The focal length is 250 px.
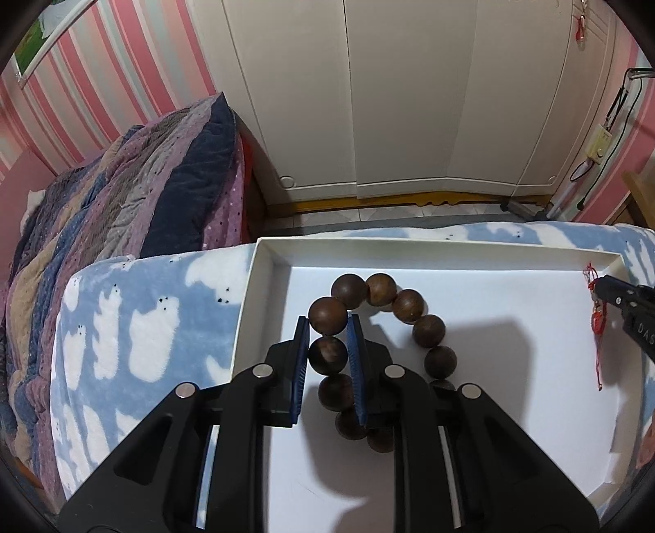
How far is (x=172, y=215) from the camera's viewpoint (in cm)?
50.9

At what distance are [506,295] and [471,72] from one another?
82.9 cm

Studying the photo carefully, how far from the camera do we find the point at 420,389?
0.067 metres

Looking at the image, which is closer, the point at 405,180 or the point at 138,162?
the point at 138,162

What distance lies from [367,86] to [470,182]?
25.83 inches

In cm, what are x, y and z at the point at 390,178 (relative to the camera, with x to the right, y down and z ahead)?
(26.6, -34.6, 99.8)

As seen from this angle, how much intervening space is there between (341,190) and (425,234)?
0.914 m

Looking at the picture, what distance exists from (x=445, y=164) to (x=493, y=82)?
0.423 meters

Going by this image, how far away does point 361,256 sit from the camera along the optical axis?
16.0 centimetres

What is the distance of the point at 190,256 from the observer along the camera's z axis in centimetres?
19.3

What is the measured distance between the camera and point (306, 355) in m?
0.099

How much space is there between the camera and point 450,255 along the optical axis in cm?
15.0

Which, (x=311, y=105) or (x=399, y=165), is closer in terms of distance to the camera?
(x=311, y=105)

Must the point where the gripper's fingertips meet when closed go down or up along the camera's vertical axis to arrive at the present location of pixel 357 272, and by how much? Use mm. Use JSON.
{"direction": "up", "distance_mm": 28}

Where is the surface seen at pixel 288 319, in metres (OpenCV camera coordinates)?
(-0.025, 0.037, 0.159)

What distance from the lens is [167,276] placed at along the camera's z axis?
0.182 metres

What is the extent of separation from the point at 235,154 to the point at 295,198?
16.33 inches

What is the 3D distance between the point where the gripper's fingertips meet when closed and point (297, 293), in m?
0.043

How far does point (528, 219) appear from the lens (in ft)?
3.300

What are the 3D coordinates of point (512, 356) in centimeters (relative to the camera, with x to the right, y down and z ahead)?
(12.7, 6.5, 13.0)

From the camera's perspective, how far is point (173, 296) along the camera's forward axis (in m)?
0.172

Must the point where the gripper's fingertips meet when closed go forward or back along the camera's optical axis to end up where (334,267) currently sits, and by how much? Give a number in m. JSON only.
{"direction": "forward", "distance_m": 0.042}

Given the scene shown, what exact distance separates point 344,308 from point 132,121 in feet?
6.184

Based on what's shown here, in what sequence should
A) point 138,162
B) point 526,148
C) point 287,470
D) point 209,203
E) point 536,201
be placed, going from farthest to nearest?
point 536,201
point 526,148
point 138,162
point 209,203
point 287,470

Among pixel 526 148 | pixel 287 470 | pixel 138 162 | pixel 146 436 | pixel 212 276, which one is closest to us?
pixel 146 436

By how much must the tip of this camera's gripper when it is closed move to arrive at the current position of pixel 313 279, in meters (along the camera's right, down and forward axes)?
(-0.009, -0.023, 0.040)

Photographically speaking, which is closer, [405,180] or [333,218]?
[405,180]
